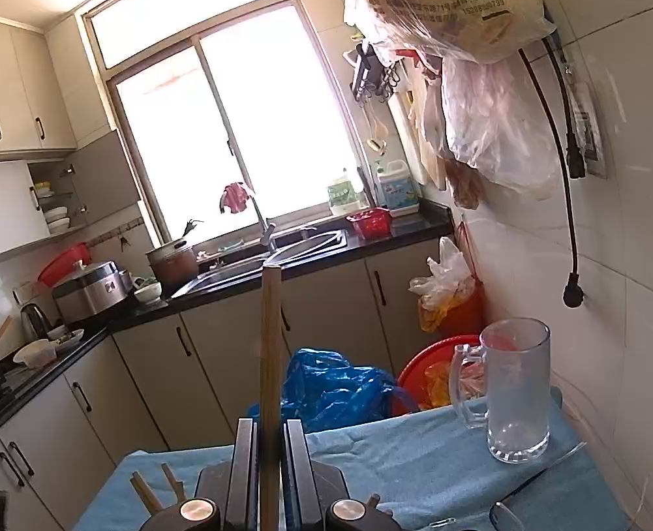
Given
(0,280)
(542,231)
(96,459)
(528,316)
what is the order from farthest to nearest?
1. (0,280)
2. (96,459)
3. (528,316)
4. (542,231)

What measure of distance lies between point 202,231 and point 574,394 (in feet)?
6.135

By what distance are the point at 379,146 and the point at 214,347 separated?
3.616 feet

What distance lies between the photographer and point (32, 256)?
172.1cm

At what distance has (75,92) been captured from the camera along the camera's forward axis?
177.6 centimetres

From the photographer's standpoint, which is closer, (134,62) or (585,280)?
(585,280)

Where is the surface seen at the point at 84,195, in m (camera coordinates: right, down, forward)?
(-1.298, -0.432, 1.893)

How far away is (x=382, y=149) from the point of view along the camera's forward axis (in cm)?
171.3

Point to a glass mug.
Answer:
(512,391)

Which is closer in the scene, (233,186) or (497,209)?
(497,209)

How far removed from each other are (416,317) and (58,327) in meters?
1.585

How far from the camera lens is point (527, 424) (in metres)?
0.382

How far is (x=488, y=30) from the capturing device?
39.0 centimetres

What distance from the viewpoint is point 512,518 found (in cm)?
31.0

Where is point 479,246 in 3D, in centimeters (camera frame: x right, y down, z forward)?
(44.4, -6.6, 110.7)

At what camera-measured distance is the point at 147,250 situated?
1.967m

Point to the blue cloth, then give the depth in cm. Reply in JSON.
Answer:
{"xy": [434, 483], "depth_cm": 40.0}

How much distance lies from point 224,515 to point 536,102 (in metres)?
0.617

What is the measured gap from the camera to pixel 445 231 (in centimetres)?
136.7
